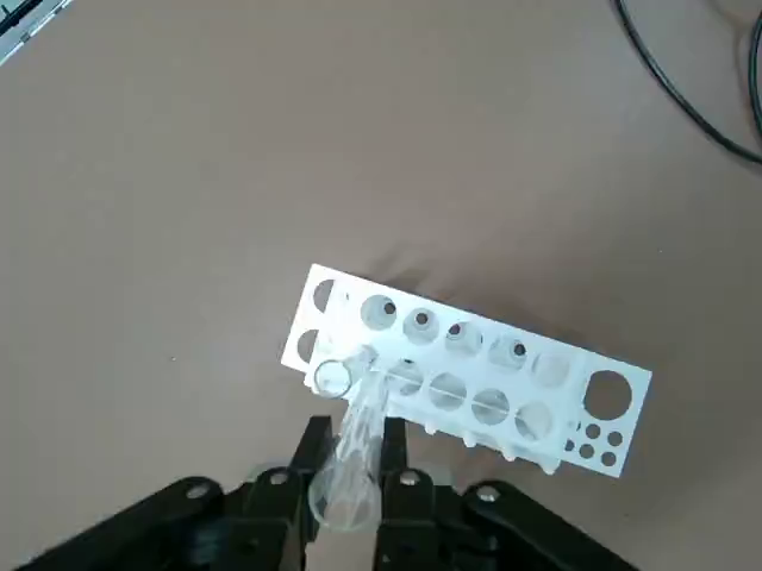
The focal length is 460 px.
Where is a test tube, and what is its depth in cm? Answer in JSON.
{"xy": [348, 447], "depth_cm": 13.3}
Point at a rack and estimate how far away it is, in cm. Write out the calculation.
Position in the image: (466, 375)
Endpoints: (292, 324), (634, 433)
Span in the image = sqrt((634 - 292)^2 + (433 - 324)^2) = 359 px
Real span: about 22.3 cm
Distance from the camera = focal length * real span / span in the image = 460 * 22.3 / 359 = 28.6 cm
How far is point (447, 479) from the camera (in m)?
0.383
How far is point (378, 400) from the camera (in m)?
0.181
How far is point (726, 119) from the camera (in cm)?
36.9
